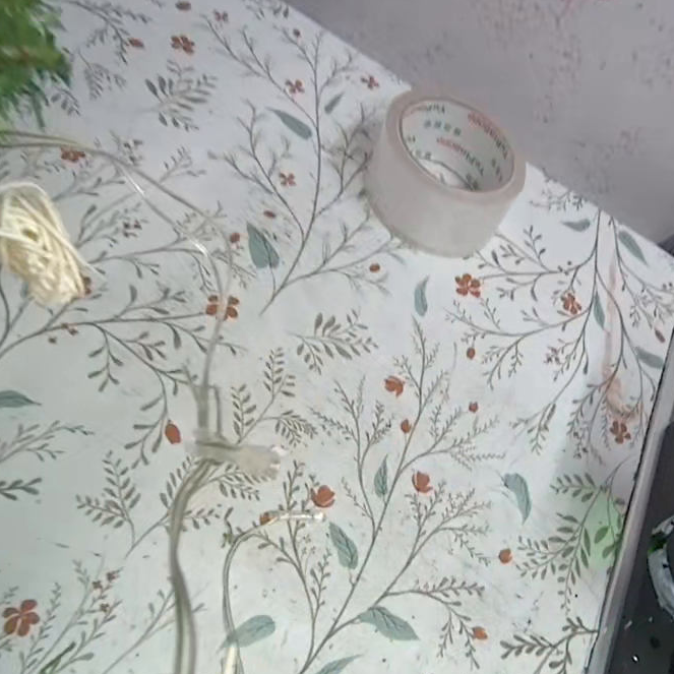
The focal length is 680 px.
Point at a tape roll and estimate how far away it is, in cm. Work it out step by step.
Position in the image: (415, 192)
Opposite edges: (377, 143), (508, 209)
Size in the image = sqrt((508 - 377)^2 + (209 - 143)^2) = 147 px
True size ≈ 8.9 cm
Distance = focal length * true size / size in the image = 680 * 8.9 / 147 = 41.2 cm
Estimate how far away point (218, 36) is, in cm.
46.9
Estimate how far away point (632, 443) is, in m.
0.424
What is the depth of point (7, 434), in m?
0.311
